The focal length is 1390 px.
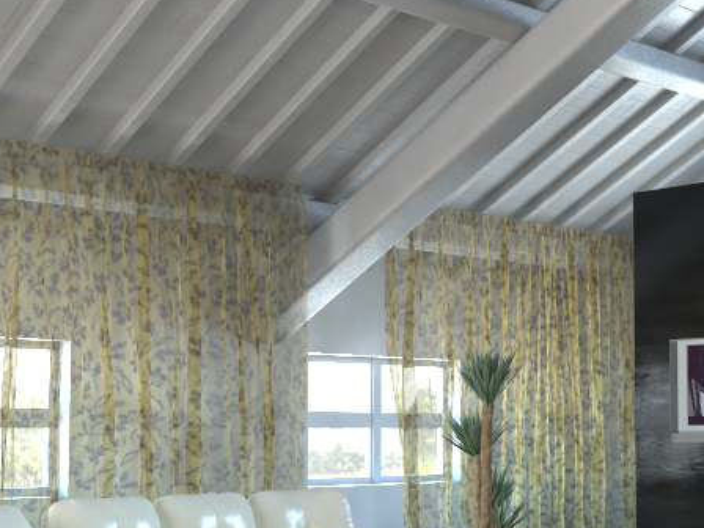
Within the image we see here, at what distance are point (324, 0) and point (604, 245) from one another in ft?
35.6

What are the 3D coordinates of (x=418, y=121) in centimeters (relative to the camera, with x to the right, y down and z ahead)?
(41, -86, 852)

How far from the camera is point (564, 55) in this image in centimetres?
740

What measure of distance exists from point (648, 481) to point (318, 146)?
2.94 metres

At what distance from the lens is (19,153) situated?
12279mm

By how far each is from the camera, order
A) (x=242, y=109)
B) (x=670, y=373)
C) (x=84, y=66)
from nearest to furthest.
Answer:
(x=84, y=66) < (x=242, y=109) < (x=670, y=373)

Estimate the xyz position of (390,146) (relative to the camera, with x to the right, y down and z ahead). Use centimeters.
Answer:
(24, -72, 869)

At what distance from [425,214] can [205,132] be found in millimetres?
1421

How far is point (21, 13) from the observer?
22.4 ft

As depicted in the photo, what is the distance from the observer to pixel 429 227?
50.3 ft

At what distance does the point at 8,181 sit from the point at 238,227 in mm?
2035

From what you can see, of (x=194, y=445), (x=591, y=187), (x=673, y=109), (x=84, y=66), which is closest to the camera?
(x=84, y=66)

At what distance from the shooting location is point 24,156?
40.0ft

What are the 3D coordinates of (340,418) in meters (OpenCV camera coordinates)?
(-0.08, 1.11, 9.99)

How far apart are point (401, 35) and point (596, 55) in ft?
3.61

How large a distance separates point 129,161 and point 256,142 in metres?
4.88

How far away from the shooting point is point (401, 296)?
1536 cm

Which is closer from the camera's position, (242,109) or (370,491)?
(242,109)

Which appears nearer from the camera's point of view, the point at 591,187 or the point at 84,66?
the point at 84,66

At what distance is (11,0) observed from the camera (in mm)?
6721

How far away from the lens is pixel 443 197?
329 inches

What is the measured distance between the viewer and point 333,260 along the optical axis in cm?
871

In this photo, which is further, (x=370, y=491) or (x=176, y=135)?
(x=370, y=491)
